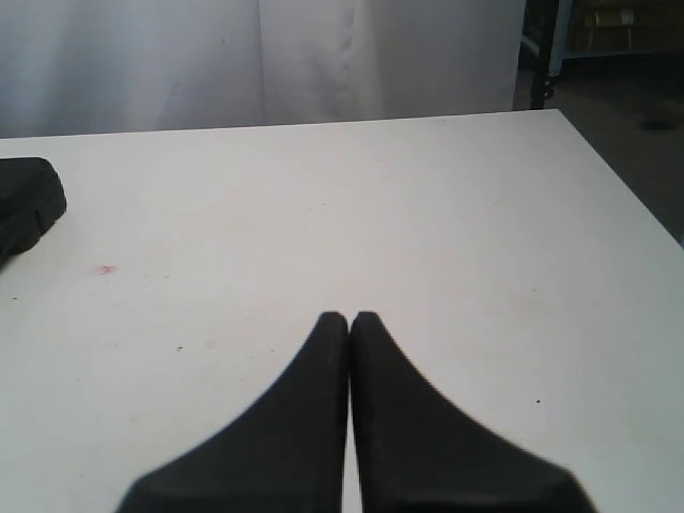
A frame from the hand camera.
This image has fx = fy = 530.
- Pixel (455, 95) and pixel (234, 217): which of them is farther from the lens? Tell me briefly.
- Pixel (455, 95), I'd say.
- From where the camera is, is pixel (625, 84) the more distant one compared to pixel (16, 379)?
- yes
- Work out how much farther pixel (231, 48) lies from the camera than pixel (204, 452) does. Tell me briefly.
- by 70.4 centimeters
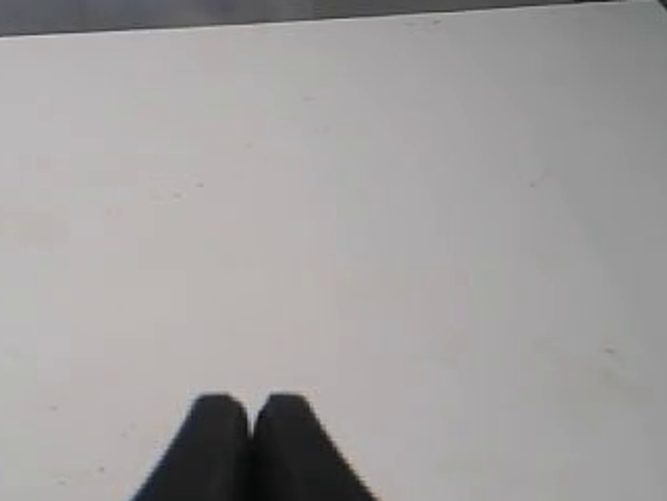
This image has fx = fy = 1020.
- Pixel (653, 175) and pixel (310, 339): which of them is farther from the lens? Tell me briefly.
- Pixel (653, 175), I'd say.
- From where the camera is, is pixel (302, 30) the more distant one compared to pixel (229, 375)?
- yes
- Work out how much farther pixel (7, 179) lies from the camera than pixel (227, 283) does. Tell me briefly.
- by 7.2 centimeters
